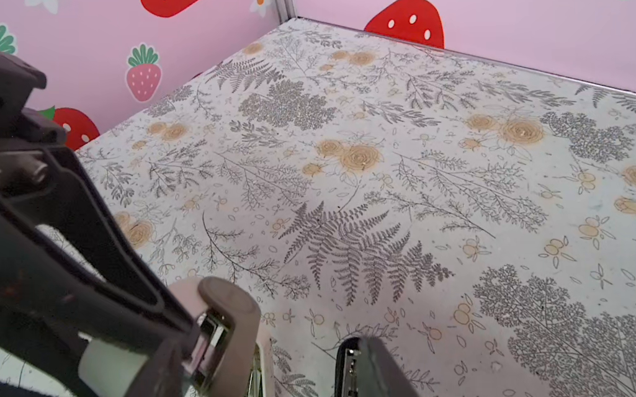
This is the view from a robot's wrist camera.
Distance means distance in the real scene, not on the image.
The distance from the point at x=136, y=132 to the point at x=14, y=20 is 0.226 m.
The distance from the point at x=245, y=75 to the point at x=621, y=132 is 0.493 m.
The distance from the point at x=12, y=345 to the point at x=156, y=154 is 0.458 m.
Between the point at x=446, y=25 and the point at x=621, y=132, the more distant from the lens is the point at x=446, y=25.
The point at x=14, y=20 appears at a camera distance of 0.518 m.
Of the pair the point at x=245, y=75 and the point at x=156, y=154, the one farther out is the point at x=245, y=75.
